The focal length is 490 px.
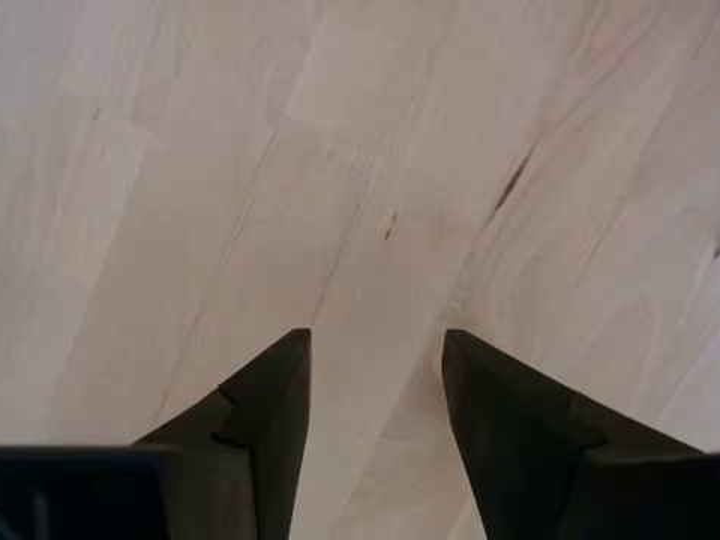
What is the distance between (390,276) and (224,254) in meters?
0.072

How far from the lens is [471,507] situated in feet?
0.714

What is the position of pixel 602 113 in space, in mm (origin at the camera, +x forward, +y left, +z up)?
(202, -98, 63)

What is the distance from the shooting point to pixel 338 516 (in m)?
0.218

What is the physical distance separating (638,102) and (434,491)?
184 mm

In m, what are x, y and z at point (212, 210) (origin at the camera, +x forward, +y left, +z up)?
(0.205, 0.063, 0.025)

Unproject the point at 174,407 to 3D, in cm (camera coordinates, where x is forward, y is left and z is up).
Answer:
(21.3, 8.4, -6.2)

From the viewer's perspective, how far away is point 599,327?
0.689 ft

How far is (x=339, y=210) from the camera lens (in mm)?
205

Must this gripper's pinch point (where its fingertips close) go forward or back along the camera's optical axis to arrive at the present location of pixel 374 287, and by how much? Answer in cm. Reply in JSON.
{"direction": "forward", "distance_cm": 9.8}

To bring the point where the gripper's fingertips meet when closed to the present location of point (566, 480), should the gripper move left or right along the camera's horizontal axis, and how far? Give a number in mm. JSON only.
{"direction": "right", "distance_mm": 21}

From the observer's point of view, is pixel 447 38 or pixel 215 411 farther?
pixel 447 38

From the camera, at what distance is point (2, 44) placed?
0.197 metres

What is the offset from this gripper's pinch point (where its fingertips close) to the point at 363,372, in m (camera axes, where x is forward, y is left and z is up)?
(0.102, 0.002, -0.025)

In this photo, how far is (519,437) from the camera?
0.070 metres

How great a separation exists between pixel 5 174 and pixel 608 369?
0.900ft

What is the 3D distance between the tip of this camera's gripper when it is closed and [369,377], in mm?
105

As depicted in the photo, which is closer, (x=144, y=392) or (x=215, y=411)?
(x=215, y=411)

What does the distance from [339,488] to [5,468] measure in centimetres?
20.2

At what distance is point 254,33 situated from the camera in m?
0.198

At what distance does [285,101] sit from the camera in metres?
0.201

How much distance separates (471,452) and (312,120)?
153 millimetres

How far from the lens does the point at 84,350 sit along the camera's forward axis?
21.0cm

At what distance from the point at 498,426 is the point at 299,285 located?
0.141m
